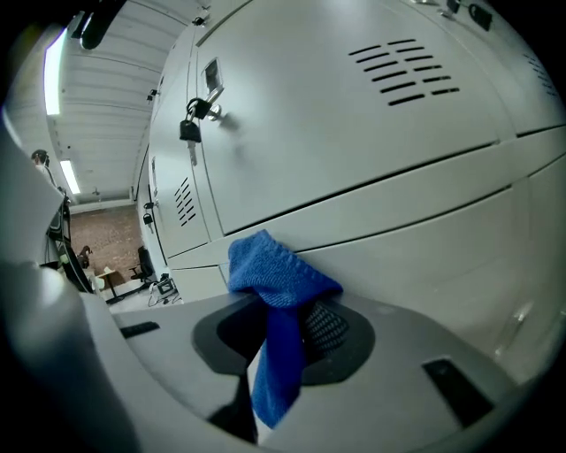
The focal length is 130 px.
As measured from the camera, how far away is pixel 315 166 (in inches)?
3.36

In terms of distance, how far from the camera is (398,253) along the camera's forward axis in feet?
0.23

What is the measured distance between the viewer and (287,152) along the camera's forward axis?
0.302ft

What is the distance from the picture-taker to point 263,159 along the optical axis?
103mm

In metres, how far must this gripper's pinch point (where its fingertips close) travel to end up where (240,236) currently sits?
0.06

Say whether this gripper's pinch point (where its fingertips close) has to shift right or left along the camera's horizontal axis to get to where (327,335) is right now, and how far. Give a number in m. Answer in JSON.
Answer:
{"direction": "right", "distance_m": 0.032}

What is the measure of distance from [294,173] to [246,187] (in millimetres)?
48

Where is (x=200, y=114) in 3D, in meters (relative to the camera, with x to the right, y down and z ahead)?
(-0.089, -0.115, 0.103)

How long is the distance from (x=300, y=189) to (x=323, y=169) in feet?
0.07

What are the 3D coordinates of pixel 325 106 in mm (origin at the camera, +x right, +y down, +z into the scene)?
(28, -81, 73)

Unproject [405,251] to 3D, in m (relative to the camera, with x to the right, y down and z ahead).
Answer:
(0.077, 0.018, 0.067)

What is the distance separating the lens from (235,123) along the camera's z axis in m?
0.11

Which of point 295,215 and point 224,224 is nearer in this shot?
point 295,215

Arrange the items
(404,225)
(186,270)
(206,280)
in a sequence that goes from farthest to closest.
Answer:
(186,270) → (206,280) → (404,225)

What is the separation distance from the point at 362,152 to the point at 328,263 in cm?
7.8

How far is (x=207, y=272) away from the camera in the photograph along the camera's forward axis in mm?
177

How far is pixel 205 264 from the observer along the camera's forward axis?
175mm

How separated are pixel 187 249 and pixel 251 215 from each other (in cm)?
17.0

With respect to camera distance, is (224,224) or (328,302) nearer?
(328,302)

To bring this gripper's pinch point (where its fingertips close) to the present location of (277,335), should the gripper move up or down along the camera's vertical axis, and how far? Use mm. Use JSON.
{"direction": "down", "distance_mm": 24}

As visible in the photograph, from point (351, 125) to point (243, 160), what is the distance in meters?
0.09

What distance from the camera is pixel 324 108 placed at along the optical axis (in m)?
0.07

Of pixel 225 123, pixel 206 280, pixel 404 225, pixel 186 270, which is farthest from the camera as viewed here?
pixel 186 270

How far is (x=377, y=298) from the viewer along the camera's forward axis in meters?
0.08

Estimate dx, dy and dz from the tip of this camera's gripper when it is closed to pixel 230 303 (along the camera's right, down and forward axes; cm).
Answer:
(-2.5, -0.6, -3.9)

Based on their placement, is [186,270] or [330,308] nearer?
[330,308]

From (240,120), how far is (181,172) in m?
0.14
